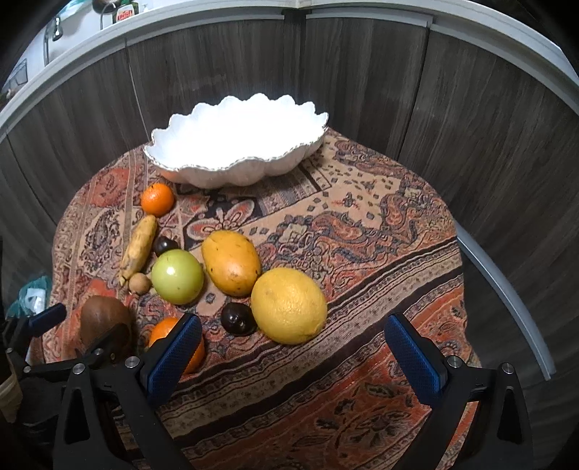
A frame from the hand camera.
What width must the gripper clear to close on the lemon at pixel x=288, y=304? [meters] 0.051 metres
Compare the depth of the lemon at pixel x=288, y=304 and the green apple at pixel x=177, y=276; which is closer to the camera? the lemon
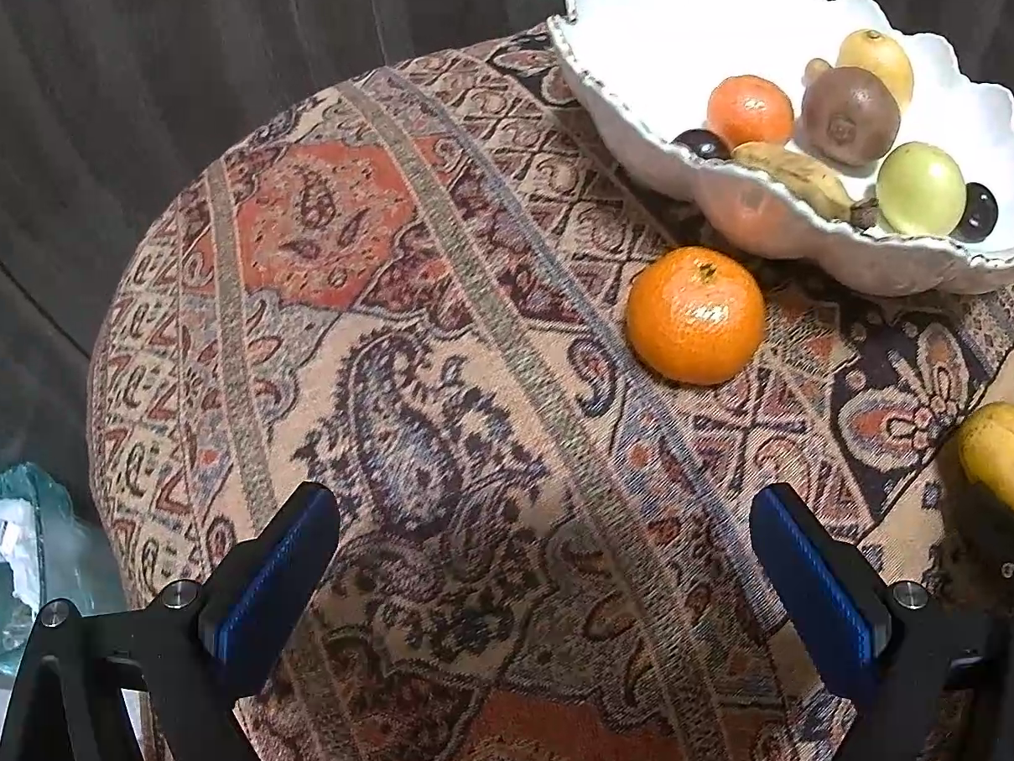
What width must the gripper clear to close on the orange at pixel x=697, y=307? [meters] 0.047 metres
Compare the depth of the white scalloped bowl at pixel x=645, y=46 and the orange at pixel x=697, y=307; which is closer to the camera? the orange
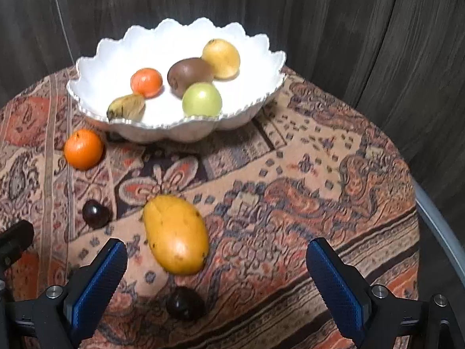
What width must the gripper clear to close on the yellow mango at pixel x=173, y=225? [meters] 0.047 metres
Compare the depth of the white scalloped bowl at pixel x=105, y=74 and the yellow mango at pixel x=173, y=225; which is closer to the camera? the yellow mango
